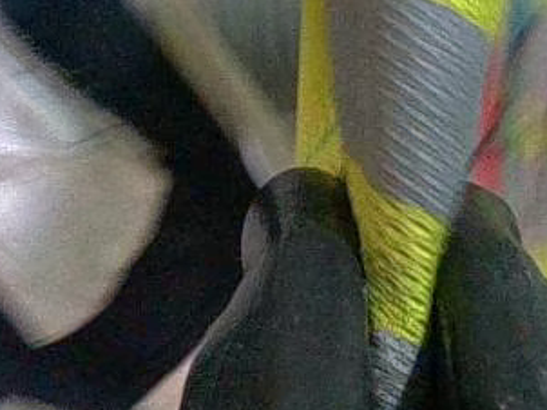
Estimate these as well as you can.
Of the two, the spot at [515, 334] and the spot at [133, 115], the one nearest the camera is the spot at [515, 334].
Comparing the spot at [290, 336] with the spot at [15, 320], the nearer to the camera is the spot at [290, 336].
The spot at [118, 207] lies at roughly 34.8 centimetres from the camera.
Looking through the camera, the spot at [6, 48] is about 29.9 centimetres away.
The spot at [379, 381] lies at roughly 6.6 centimetres from the camera.
